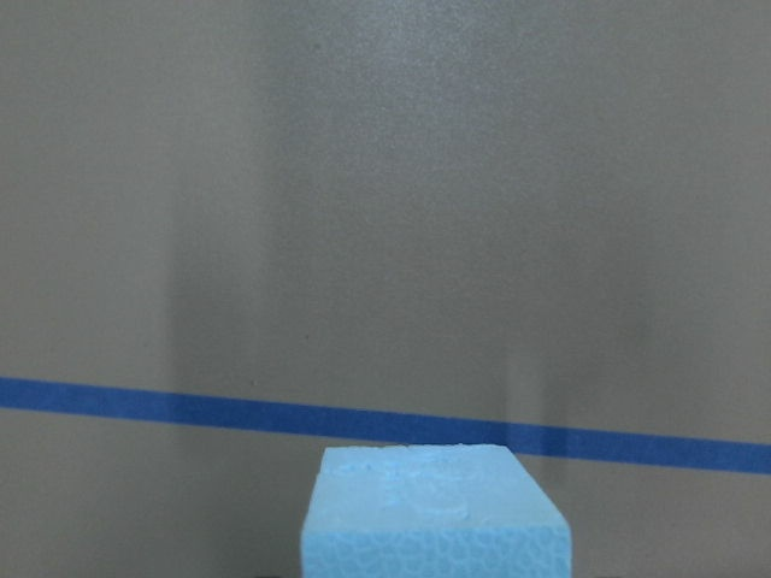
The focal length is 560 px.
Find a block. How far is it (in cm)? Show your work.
Pixel: (398, 511)
Edge pixels: (309, 511), (558, 511)
Apparent span = 558 − 309 = 249 px
True span ≈ 5.7 cm
Distance = focal length × true span / apparent span = 560 × 5.7 / 249 = 12.8 cm
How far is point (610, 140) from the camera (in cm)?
18.0
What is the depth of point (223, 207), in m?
0.180
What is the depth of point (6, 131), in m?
0.178
